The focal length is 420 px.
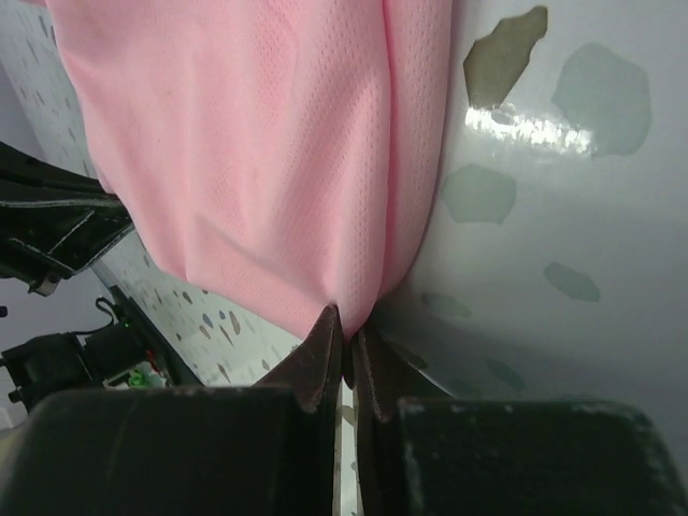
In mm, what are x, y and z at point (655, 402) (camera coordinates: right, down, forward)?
(61, 28, 84)

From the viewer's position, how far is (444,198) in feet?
0.33

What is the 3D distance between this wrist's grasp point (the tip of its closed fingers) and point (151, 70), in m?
0.12

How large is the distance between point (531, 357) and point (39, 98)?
567mm

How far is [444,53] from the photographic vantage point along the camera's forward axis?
0.277 feet

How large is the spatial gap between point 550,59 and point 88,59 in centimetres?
18.4

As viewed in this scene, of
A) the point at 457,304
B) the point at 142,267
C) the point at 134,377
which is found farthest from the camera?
the point at 134,377

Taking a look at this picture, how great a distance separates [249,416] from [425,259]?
9.0 centimetres

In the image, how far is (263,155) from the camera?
12.7cm

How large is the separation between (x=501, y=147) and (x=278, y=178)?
5.8 centimetres

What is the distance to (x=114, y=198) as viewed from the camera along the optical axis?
0.873ft

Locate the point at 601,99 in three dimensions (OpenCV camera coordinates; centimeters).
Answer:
(4.1, -2.7, 6.9)

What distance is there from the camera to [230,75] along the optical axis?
129 millimetres

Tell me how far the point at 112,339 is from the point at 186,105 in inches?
18.82

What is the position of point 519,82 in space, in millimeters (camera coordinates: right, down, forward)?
(31, -34, 77)

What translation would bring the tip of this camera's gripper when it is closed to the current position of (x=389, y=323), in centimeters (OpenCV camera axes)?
(1.4, 0.2, -0.8)

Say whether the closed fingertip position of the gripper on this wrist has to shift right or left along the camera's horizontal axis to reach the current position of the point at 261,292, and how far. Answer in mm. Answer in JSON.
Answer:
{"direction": "left", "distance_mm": 34}

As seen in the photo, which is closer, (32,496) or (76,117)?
(32,496)

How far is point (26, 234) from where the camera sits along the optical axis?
0.27 meters

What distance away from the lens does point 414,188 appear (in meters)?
0.10

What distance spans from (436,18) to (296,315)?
10.9cm

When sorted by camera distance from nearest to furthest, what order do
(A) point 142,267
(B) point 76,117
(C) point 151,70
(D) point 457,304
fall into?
1. (D) point 457,304
2. (C) point 151,70
3. (B) point 76,117
4. (A) point 142,267

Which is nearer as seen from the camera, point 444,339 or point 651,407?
point 651,407

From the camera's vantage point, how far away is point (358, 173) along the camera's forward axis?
101 millimetres

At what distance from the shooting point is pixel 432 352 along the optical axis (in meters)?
0.13

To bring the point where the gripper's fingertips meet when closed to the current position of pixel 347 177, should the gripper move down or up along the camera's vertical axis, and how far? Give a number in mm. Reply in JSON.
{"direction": "up", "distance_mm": 39}

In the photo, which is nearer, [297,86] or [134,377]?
[297,86]
